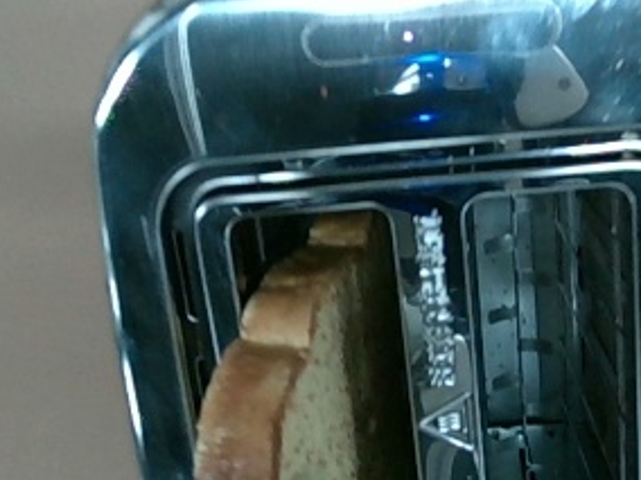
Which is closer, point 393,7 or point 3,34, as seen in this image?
point 393,7

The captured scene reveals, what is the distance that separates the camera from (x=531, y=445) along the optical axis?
261 mm

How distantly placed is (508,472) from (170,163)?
0.140m

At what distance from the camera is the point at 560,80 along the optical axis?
17.4 cm

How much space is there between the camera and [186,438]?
20.7cm

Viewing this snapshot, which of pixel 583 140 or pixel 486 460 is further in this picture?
pixel 486 460

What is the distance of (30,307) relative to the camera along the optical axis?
0.411 meters

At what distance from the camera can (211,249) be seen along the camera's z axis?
0.644ft

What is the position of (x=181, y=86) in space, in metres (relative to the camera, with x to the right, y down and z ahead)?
(-0.029, -0.032, 0.185)

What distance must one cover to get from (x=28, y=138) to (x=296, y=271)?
222mm

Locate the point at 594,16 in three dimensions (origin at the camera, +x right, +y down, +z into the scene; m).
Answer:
(0.055, -0.044, 0.170)

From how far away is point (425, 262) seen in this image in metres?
0.191

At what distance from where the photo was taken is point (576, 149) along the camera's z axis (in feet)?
0.584

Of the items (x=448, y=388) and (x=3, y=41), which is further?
(x=3, y=41)

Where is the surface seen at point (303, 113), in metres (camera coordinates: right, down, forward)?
(-0.003, -0.026, 0.182)

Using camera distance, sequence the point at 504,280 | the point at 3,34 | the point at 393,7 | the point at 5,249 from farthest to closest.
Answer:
1. the point at 5,249
2. the point at 3,34
3. the point at 504,280
4. the point at 393,7

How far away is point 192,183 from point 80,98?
0.682ft

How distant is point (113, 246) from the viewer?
7.83 inches

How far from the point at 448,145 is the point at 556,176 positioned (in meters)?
0.024

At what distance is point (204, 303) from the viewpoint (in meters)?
0.200

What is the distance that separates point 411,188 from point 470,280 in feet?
0.082

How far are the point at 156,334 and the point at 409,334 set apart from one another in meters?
0.057

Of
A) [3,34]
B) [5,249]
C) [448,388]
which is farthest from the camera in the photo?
[5,249]
